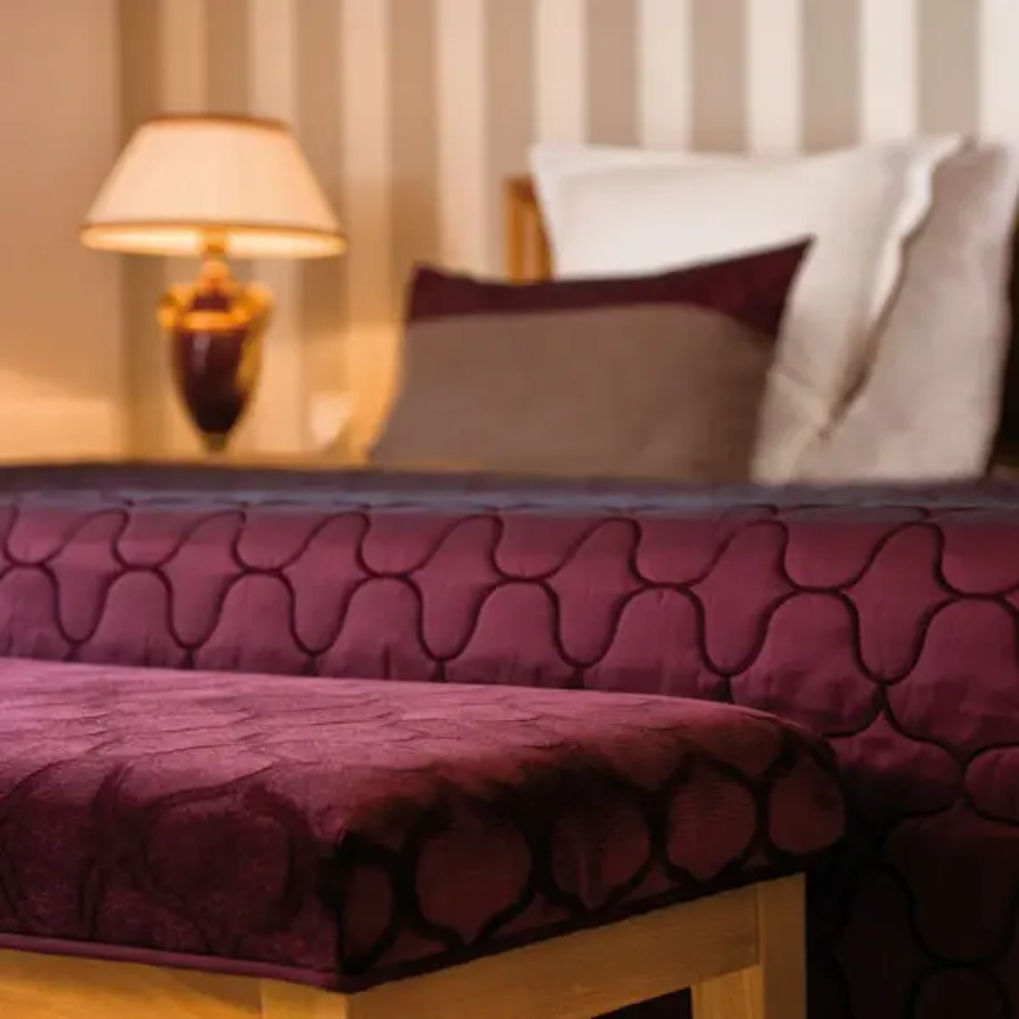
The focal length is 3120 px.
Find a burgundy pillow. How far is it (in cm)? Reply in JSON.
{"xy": [590, 371], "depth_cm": 407.0}
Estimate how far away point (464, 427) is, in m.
4.097
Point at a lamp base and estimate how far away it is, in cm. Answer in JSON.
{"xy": [216, 347], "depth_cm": 482.7}
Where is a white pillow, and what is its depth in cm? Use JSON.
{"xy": [743, 221], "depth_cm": 439.9}
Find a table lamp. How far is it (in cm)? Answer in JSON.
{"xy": [214, 225], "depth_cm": 475.7}
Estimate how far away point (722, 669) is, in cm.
295.4
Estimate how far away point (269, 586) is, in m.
3.125
